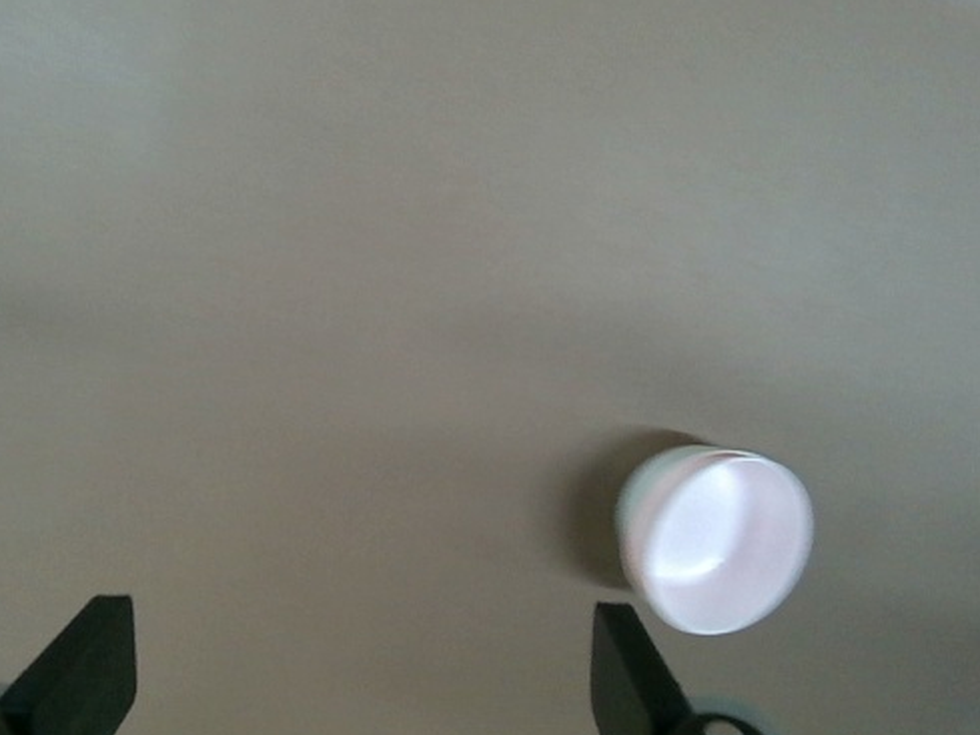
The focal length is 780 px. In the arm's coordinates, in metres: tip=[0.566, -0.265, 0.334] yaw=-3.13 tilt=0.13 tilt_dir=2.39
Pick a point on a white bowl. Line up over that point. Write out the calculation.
White bowl: at (712, 519)
Going straight down, the gripper lands at: (345, 357)
Gap right in the picture ≈ 0.226 m
Gap up in the picture ≈ -0.106 m
Picture right, in the arm's axes = (cos(yaw), sin(yaw)) = (cos(-3.13), sin(-3.13)) = (-1.000, -0.012)
Picture up, in the arm's axes = (-sin(yaw), cos(yaw)) = (0.012, -1.000)
Move = gap right · picture right + gap up · picture up = 0.226 · (-1.000, -0.012) + (-0.106) · (0.012, -1.000) = (-0.227, 0.103) m
Target = tip + move = (0.566, -0.265) + (-0.227, 0.103) = (0.339, -0.162) m
Length of the move = √((-0.227)² + 0.103²) = 0.249 m
Already lined up (within 0.02 m)? 0.249 ≥ 0.02, so no
